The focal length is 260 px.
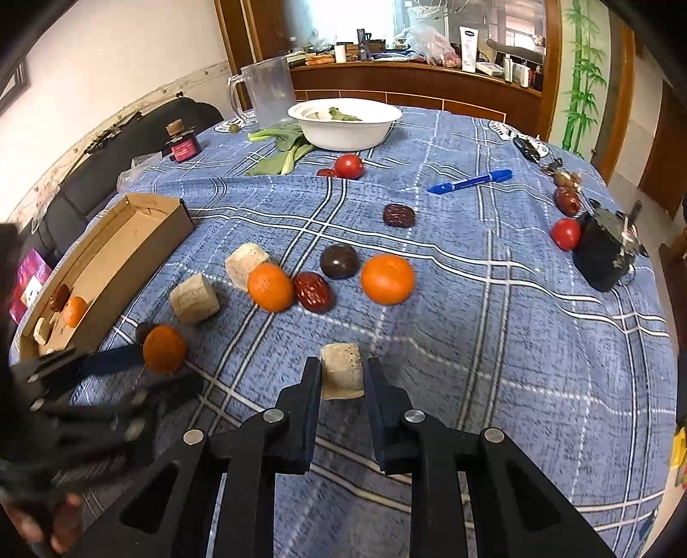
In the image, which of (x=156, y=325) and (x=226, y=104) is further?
(x=226, y=104)

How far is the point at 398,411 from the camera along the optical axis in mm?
79

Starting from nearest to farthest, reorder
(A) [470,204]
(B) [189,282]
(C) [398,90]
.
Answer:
(B) [189,282]
(A) [470,204]
(C) [398,90]

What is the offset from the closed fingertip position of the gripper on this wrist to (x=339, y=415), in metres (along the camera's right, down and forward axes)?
(-0.001, 0.028, 0.003)

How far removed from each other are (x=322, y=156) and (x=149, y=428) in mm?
337

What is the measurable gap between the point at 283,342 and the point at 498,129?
481 mm

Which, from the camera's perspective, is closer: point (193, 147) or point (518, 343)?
point (518, 343)

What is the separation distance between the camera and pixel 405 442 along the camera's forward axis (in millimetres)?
67

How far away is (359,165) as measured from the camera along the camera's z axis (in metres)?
0.256

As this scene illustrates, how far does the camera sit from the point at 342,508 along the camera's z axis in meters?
0.100

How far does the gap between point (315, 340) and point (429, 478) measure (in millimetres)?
119

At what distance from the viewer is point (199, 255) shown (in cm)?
22.3

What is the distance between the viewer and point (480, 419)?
0.119 meters

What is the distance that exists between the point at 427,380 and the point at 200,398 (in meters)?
0.141

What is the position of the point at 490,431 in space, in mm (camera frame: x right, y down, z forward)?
(45, 40, 62)

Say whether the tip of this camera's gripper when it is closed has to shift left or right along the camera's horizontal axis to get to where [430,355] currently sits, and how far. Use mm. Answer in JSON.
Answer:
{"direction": "right", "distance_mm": 52}

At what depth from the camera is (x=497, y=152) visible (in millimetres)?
291

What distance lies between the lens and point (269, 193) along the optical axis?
26.9 centimetres

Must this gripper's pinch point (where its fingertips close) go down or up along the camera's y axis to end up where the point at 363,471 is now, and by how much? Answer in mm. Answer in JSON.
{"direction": "down", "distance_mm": 52}

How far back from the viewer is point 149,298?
0.654 feet

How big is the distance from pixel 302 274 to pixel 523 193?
260mm

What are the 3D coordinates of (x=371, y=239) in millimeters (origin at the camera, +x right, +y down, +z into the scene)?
(26, -46, 209)

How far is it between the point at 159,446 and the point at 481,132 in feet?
1.844

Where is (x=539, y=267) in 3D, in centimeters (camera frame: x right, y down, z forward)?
(16.2, -2.3, 16.7)

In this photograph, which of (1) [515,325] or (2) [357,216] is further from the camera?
(2) [357,216]

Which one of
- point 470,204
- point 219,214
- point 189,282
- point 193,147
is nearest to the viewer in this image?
point 189,282

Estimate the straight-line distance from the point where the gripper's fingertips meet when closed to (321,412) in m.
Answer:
0.030
